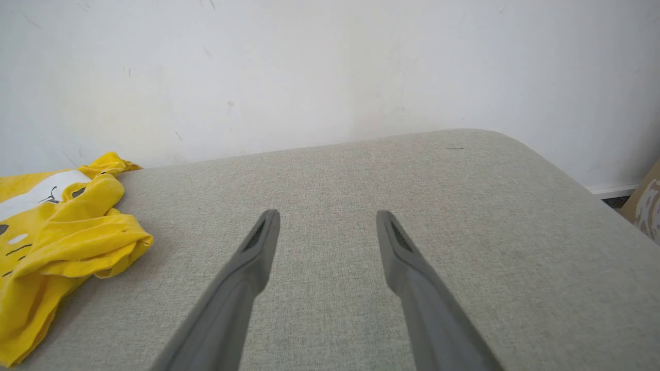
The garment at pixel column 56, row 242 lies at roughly 17cm from the camera.
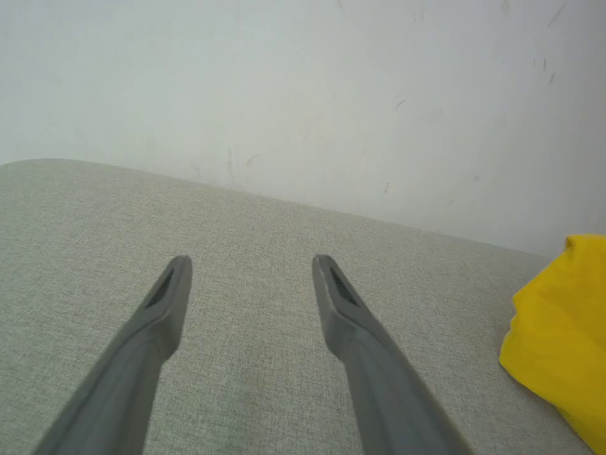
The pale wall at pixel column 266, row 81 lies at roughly 43cm from the camera.
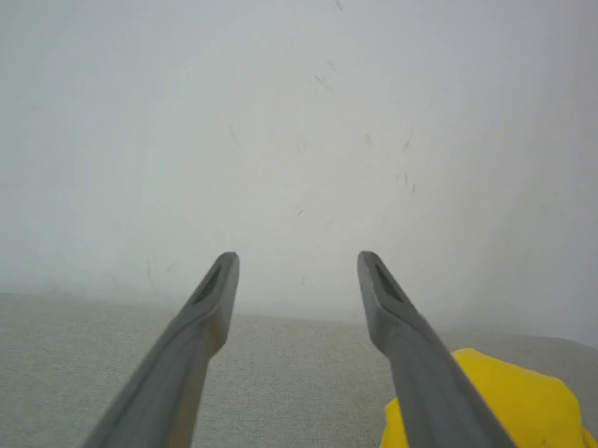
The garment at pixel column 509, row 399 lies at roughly 20cm from the camera.
